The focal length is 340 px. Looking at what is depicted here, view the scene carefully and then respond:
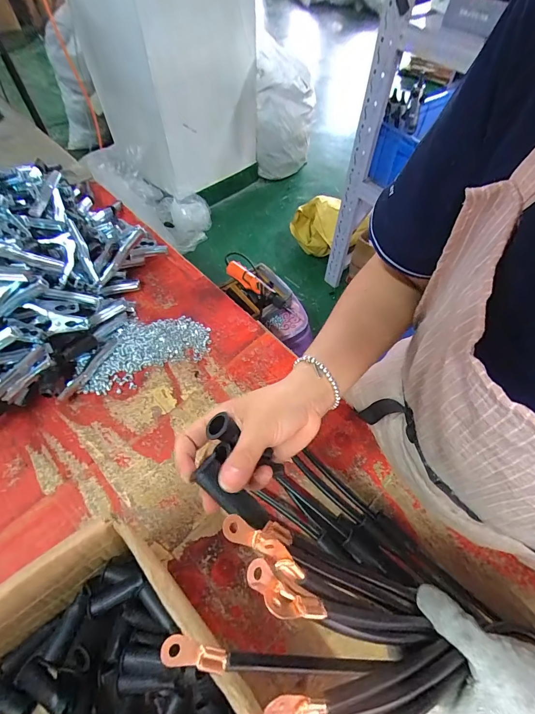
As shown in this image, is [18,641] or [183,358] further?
[183,358]

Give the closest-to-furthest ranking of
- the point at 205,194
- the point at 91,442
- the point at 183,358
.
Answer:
the point at 91,442
the point at 183,358
the point at 205,194

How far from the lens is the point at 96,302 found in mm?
618

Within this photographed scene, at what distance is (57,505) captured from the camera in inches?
19.34

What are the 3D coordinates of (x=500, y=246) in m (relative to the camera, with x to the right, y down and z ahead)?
(0.126, -0.060, 0.185)

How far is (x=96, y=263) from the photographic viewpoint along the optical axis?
25.12 inches

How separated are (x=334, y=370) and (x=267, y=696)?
37.6 centimetres

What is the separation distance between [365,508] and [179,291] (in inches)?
21.21

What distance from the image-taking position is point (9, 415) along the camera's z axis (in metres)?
0.56

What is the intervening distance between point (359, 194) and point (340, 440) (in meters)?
1.21

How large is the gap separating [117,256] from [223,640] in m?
0.64

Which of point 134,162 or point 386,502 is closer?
point 386,502

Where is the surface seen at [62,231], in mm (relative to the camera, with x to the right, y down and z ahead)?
(-380, -231, 632)

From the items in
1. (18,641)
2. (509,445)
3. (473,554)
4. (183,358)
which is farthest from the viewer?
(183,358)

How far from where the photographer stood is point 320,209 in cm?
188.1

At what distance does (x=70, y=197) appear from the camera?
2.719 ft

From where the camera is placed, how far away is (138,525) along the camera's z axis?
0.48m

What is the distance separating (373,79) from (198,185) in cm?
161.3

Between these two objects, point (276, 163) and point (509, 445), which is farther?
point (276, 163)

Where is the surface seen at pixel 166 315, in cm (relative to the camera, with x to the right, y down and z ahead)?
(-20.1, -8.2, 68.0)

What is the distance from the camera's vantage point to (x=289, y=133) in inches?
86.19

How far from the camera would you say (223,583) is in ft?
1.47

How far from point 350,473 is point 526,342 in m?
0.39
